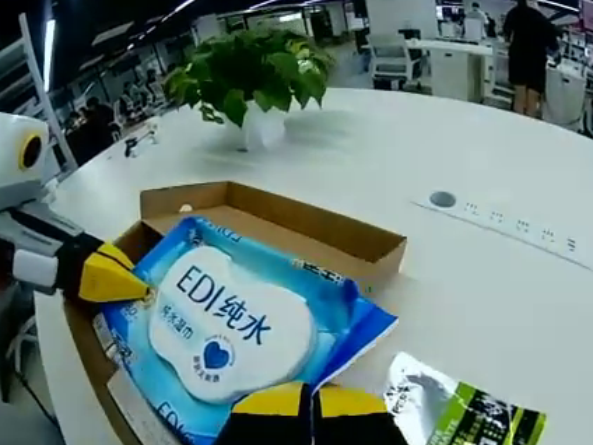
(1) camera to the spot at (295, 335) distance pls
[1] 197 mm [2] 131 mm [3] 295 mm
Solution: [2] 131 mm
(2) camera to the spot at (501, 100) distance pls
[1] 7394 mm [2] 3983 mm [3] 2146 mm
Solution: [3] 2146 mm
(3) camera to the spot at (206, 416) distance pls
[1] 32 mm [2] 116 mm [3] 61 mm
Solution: [2] 116 mm
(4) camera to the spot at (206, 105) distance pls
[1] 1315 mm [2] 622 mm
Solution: [2] 622 mm
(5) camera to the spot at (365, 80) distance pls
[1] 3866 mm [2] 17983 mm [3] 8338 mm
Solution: [1] 3866 mm
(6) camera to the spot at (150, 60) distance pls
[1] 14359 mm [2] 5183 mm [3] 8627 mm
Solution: [2] 5183 mm
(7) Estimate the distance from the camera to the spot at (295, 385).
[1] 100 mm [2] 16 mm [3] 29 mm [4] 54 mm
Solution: [1] 100 mm
